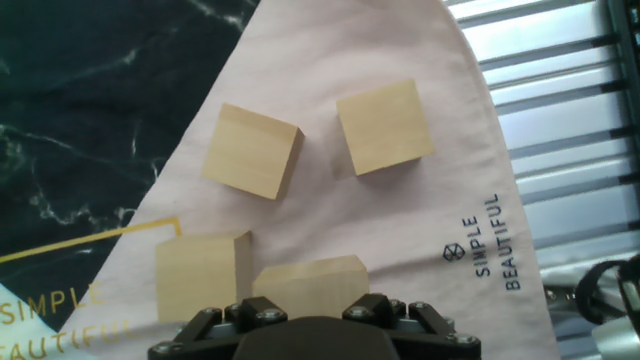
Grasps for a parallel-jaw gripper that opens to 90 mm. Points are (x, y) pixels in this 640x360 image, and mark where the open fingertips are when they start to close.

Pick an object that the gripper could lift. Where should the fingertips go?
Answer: [[333, 145], [431, 116]]

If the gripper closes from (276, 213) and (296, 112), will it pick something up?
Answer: Yes

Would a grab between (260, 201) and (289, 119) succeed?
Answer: Yes

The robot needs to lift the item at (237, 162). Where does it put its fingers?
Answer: [[209, 138], [305, 169]]

